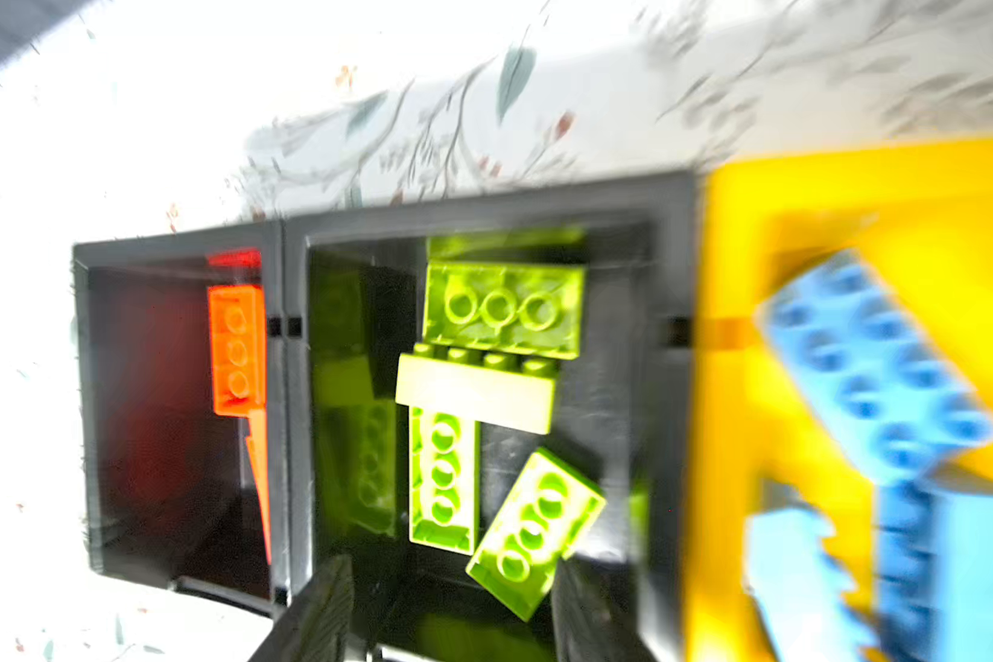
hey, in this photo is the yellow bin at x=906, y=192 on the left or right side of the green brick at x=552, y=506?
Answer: right
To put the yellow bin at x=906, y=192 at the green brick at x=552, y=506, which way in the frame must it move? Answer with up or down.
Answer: down
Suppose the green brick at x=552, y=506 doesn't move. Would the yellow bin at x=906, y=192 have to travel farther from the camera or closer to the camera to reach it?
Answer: farther
